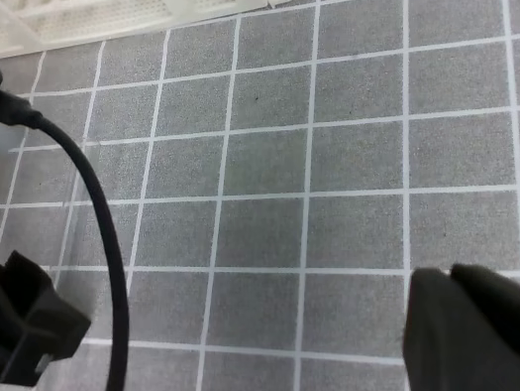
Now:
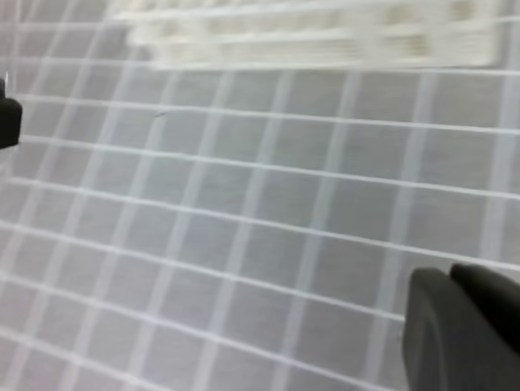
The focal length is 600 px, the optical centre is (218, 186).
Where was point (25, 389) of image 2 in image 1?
out of view
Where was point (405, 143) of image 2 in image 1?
[227, 92]
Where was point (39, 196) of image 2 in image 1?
out of view
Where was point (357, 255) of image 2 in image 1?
[192, 215]
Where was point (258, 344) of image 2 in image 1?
[101, 332]
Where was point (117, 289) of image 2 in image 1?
out of view
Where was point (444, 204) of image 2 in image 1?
[270, 146]
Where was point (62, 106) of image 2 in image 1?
out of view
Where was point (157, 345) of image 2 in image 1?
out of view
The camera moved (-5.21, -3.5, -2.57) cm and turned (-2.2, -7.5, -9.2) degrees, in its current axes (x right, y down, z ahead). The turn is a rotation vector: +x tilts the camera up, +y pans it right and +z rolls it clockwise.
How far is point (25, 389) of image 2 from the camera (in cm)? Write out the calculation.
Match in image 1: out of view, so can't triangulate
Estimated depth ≈ 40.5 cm
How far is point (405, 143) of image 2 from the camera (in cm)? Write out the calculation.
Match in image 1: (227, 92)
Lens distortion: small
With the camera's turn undone = (227, 92) rotated by (2.2, 7.5, 9.2) degrees = (323, 76)
Disparity in x = 323 - 405 = -82 px
Pixels from centre = 323 - 218 = 105 px
Depth = (focal length × move right - pixels from centre × move ahead) / disparity = (600 × (-5.21) - 105 × (-2.57)) / (-82) = (-3126 - (-269.85)) / (-82) = -2856.15 / (-82) = 34.8 cm
